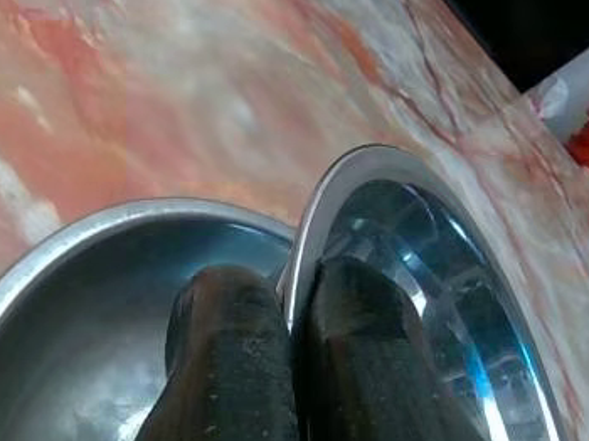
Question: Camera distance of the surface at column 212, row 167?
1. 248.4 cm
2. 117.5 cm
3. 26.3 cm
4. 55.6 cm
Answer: 3

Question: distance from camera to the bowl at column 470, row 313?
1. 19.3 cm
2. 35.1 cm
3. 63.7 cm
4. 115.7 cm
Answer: 1

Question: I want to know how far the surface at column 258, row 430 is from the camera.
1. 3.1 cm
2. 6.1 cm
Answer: 2

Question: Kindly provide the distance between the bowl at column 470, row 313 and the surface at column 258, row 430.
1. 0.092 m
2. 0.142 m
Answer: 2

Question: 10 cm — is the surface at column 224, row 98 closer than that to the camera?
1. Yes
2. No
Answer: 2

